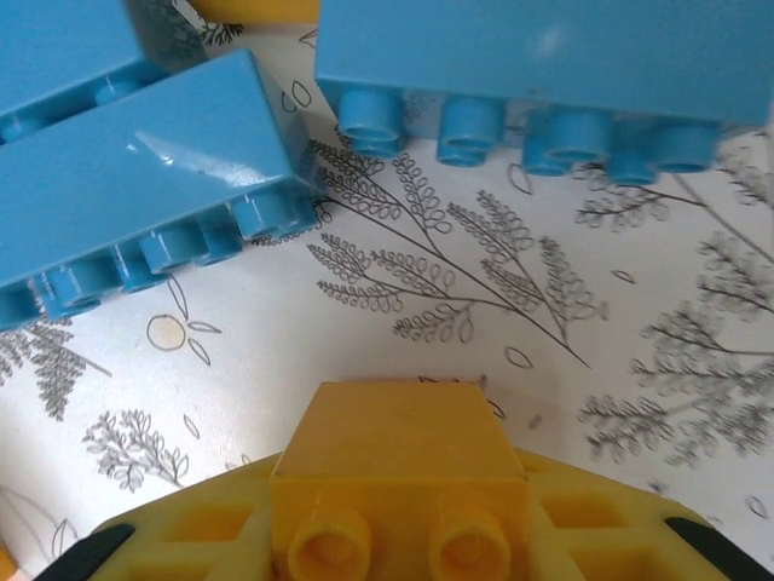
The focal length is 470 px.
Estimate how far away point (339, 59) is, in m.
0.065
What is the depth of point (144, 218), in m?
0.068
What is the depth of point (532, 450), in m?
0.101
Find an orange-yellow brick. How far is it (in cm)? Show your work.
Position in the image: (399, 483)
Edge pixels: (271, 481), (525, 481)
Size in pixels = 525 - 271 = 254 px
Actual size ≈ 3.2 cm
Distance from the camera = focal length * actual size / size in pixels = 470 * 3.2 / 254 = 5.9 cm
